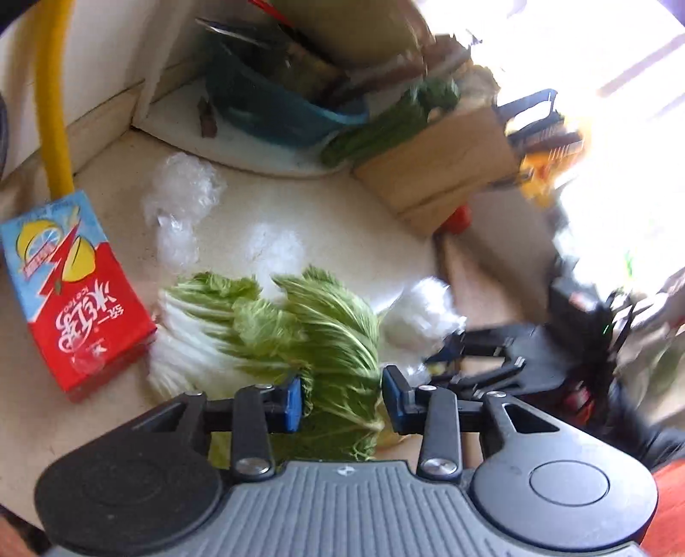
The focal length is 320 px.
Measured from the camera, is the spot at pixel (468, 349) farther than the spot at pixel (127, 506)? Answer yes or no.
Answer: yes
Work out whether the spot at pixel (482, 133) or the spot at pixel (201, 268) is the more distant one.
Answer: the spot at pixel (482, 133)
From the camera, how far is the spot at pixel (520, 181)? Measure in cm.
Answer: 38.8 centimetres
At what distance from the camera does the spot at pixel (365, 234) appear? Measure in cm.
Answer: 39.4 centimetres
I'd like the distance from the camera to the spot at pixel (222, 367). Measure in cm.
Answer: 15.1 centimetres
Quick check: how far is the spot at pixel (482, 133) from the spot at pixel (468, 349)? Measure in cm.
Answer: 27.7 centimetres
